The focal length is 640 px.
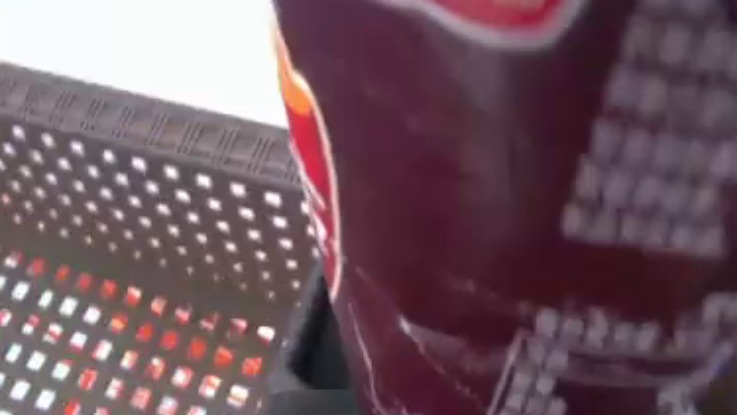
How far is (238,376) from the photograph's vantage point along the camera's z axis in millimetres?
232

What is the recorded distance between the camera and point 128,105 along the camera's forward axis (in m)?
0.204

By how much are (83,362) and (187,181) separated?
9.3cm

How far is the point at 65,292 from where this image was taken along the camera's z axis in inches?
10.04

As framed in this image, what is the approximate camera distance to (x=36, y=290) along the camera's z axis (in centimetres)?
25.7

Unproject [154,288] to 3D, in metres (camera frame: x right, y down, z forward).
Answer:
(-0.082, 0.031, 0.249)

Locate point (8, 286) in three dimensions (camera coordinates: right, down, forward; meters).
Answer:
(-0.142, 0.031, 0.259)

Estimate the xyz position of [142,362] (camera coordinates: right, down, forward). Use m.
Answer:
(-0.083, 0.057, 0.238)

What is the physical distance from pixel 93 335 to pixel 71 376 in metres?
0.016

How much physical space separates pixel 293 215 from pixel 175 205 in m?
0.043

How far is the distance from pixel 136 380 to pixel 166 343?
1.6cm

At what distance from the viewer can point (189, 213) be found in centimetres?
21.0

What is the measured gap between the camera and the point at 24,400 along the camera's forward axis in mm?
237

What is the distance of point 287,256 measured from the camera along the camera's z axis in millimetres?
208

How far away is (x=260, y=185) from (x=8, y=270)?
140 millimetres

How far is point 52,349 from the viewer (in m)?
0.245

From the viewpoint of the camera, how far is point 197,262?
23.0 cm
